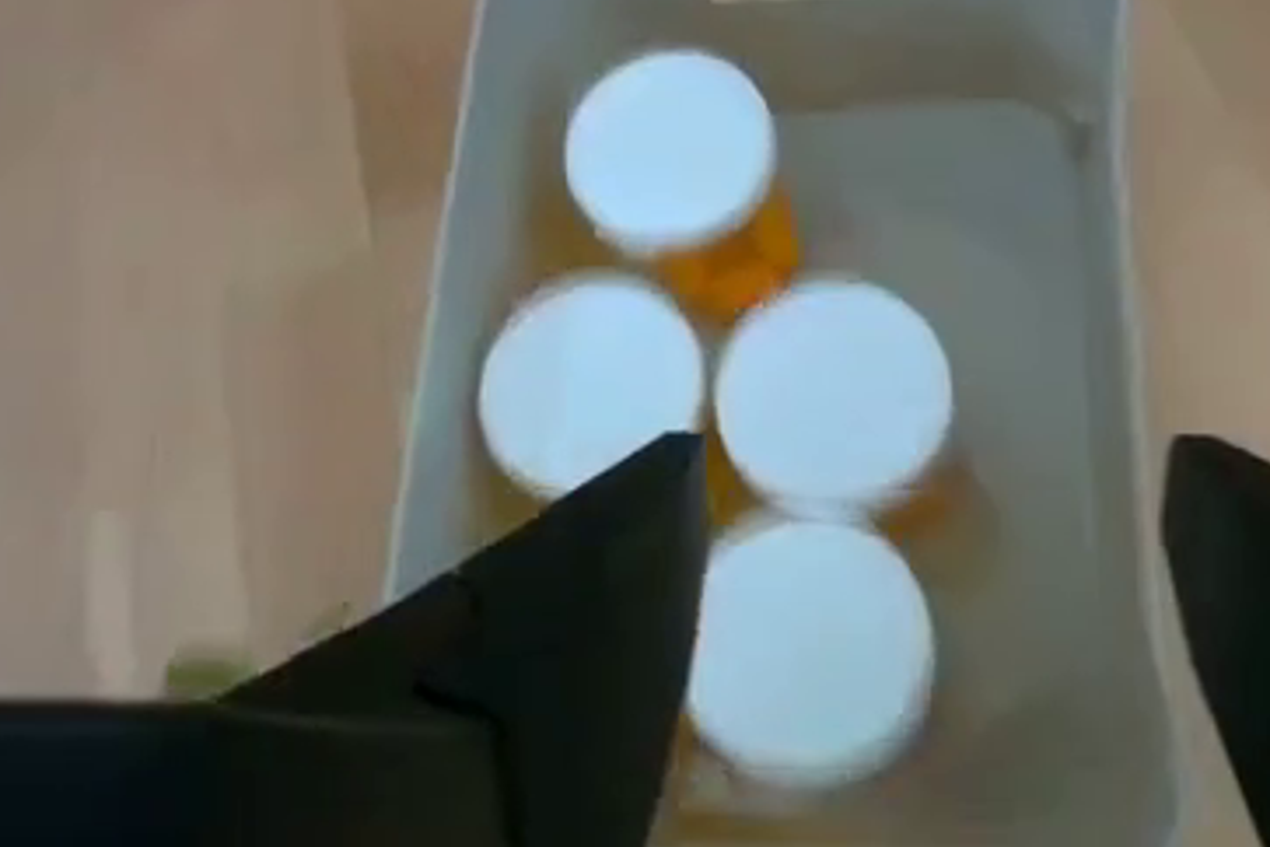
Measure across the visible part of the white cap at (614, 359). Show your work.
Physical span ≈ 4.2 cm
Edges: (482, 426), (688, 323)
Span in the image = sqrt((688 - 482)^2 + (426 - 323)^2) = 230 px
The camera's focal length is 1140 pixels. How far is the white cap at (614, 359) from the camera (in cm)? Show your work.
Depth = focal length * physical span / span in the image = 1140 * 4.2 / 230 = 20.8 cm
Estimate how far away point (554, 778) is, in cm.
6.8
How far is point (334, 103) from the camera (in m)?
0.325
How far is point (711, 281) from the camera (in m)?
0.241
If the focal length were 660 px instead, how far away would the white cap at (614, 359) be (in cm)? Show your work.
Depth = focal length * physical span / span in the image = 660 * 4.2 / 230 = 12.1 cm
